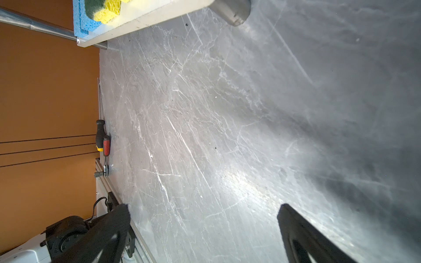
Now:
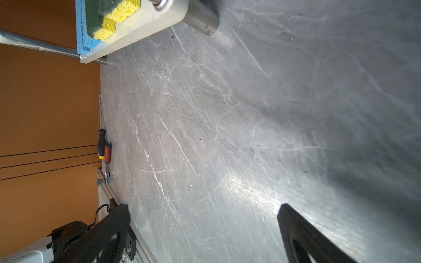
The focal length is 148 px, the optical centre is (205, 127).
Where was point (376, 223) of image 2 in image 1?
out of view
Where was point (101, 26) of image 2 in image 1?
[103, 6]
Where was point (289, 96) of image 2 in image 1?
[344, 115]
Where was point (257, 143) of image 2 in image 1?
[292, 165]
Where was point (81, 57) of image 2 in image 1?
[78, 40]
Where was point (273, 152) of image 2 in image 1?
[312, 178]
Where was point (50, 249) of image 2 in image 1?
[45, 247]
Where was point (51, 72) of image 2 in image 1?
[45, 54]
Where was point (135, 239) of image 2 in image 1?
[135, 237]
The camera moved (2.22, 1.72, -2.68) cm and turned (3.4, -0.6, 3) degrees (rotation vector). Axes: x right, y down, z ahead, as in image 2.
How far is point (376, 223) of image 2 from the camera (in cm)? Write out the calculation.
Match in image 1: out of view, so can't triangulate
Depth ≈ 9.3 cm
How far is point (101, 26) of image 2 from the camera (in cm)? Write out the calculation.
Match in image 1: (103, 6)
Lens distortion: small, but non-square pixels can throw off triangulation
Depth ≈ 20.6 cm
